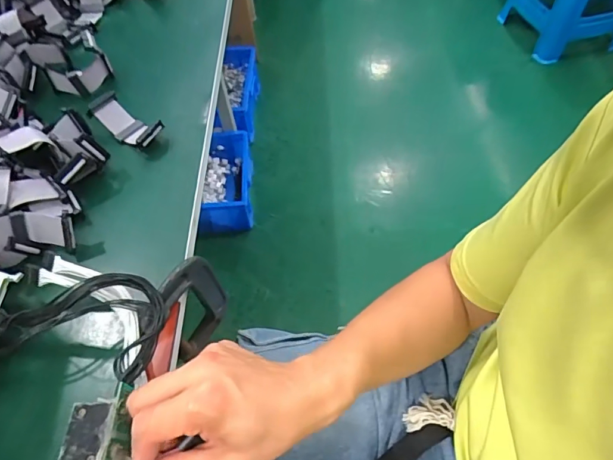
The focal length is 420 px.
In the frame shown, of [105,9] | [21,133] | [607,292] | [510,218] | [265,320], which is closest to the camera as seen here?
[607,292]

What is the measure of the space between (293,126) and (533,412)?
4.737 feet

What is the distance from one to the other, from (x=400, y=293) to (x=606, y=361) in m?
0.195

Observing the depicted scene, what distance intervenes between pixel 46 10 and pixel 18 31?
4.71 inches

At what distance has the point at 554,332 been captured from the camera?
0.918 ft

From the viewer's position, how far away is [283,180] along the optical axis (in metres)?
1.386

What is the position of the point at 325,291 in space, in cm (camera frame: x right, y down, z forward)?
(5.7, 18.4, 125.8)

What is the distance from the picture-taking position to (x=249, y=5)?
1.922m

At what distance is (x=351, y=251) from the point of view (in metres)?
1.302

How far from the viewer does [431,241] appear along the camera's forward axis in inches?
53.88

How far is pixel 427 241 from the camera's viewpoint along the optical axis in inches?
53.55

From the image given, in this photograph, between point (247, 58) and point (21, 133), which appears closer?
point (21, 133)

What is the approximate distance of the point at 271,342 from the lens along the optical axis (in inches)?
20.91

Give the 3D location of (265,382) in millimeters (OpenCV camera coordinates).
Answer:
(-28, 105, 289)

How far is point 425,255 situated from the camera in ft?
4.375

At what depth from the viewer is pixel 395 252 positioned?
1311mm

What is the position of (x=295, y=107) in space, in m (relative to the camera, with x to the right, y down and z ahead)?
(-0.046, -0.499, 1.719)

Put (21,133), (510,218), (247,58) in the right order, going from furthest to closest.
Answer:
(247,58) > (21,133) > (510,218)

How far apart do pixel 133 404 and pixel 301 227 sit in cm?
107.3

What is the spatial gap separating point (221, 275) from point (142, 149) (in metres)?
0.761

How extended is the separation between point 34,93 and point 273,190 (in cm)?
84.9

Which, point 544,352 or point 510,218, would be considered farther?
point 510,218
